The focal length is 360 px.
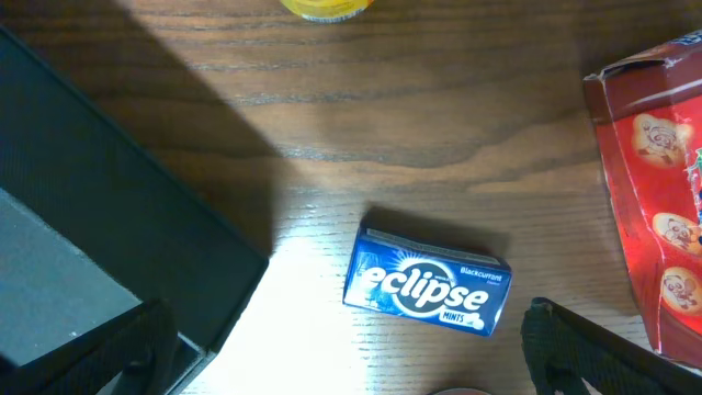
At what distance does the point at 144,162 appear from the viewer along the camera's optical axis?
0.174 metres

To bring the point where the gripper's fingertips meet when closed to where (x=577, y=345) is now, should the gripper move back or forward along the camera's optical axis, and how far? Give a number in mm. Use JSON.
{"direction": "back", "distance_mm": 19}

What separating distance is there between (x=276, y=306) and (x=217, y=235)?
2.18 inches

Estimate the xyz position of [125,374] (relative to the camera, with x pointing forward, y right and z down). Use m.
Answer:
(0.081, -0.051, 0.041)

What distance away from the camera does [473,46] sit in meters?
0.169

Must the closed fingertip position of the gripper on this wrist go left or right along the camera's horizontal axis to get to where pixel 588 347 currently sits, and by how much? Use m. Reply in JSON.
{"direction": "right", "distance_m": 0.049}

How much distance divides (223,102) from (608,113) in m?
0.178

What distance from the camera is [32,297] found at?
19.9cm

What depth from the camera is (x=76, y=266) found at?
0.638ft

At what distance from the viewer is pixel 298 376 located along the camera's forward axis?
21.0 centimetres

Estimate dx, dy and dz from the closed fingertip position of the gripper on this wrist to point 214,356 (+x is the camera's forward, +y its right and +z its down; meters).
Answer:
(0.026, -0.045, 0.020)

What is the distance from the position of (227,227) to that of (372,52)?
11.5 cm

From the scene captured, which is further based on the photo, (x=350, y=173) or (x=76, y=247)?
(x=350, y=173)

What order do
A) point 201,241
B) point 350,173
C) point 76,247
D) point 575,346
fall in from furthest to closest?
1. point 350,173
2. point 201,241
3. point 76,247
4. point 575,346

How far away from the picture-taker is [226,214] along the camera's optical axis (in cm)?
18.9

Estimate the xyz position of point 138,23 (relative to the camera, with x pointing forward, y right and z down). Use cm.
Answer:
(17.0, -10.1, -8.3)

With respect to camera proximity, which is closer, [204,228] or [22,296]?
[204,228]

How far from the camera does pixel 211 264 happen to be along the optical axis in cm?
15.4

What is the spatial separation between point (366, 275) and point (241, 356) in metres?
0.097

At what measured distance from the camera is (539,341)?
0.294 feet

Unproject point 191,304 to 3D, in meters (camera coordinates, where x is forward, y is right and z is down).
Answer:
(0.128, -0.057, 0.039)

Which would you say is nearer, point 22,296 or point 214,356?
point 214,356

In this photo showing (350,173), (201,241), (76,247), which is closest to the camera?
(76,247)

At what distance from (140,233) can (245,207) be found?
0.192ft

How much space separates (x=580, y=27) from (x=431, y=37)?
7.0cm

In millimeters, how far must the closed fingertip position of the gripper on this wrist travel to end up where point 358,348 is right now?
122

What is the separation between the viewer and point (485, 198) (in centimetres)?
18.4
